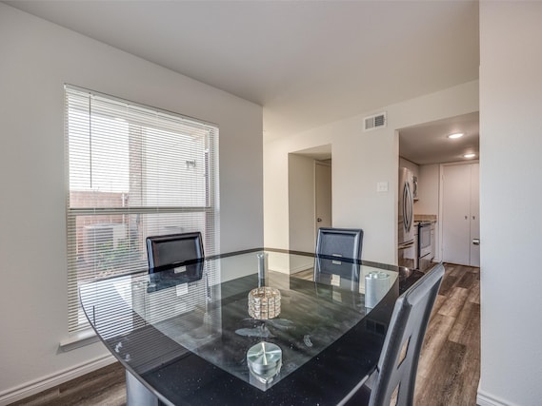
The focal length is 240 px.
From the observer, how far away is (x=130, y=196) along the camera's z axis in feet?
6.65

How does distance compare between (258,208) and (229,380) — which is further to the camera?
(258,208)

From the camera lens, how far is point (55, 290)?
1.67 m

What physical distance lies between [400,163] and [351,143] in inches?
63.3

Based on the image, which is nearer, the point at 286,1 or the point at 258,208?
the point at 286,1

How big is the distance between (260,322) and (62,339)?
161 centimetres

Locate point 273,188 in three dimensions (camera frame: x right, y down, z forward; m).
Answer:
(0.07, -0.27, 4.42)

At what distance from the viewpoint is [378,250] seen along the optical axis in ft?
9.52

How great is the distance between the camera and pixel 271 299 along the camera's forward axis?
1.06 m

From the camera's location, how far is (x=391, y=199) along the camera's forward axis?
9.22 feet

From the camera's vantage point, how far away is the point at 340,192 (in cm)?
332

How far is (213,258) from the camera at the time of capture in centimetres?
213

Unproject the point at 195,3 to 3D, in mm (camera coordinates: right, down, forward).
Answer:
(-454, -1220, 1465)

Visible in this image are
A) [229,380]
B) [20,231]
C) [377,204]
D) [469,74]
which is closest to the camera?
[229,380]

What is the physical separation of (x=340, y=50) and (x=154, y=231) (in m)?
2.19

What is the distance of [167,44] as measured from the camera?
1.86 meters

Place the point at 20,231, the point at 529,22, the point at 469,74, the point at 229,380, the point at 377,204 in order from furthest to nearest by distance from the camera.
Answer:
the point at 377,204 → the point at 469,74 → the point at 20,231 → the point at 529,22 → the point at 229,380

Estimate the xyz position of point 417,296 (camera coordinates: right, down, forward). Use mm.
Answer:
(335, 212, 523)

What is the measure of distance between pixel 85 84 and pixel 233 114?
1322 millimetres

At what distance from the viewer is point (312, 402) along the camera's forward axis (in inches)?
20.2

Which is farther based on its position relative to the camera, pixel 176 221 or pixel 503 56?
pixel 176 221

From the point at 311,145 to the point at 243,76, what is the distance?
178cm

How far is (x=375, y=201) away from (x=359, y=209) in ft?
0.81
